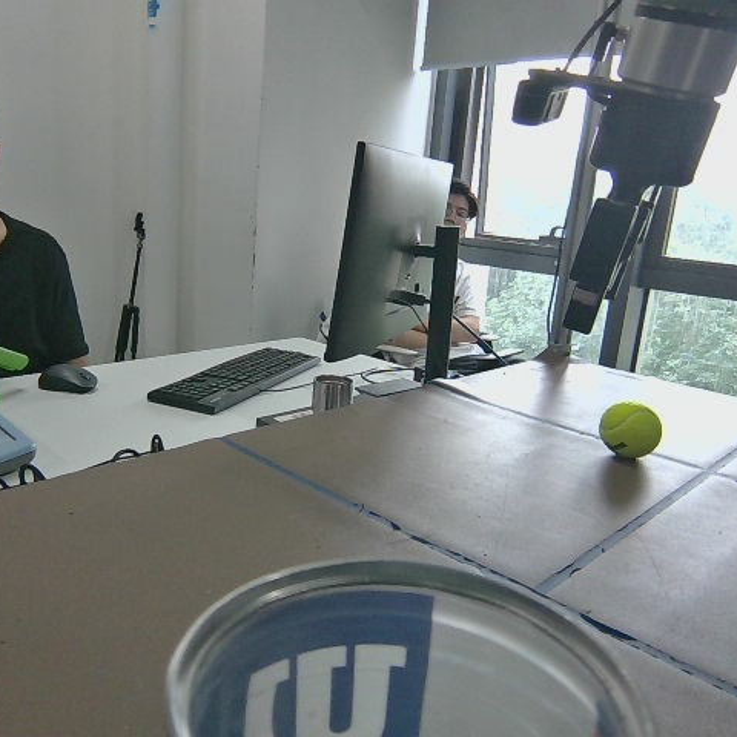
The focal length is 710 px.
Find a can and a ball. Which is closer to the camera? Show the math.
Can: pixel (358, 648), depth ≈ 46.6 cm
Ball: pixel (631, 429), depth ≈ 81.9 cm
Compare the depths: 46.6 < 81.9
Closer: can
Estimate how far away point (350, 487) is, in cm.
71.4
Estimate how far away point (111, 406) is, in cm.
120.0
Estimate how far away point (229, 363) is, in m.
1.44
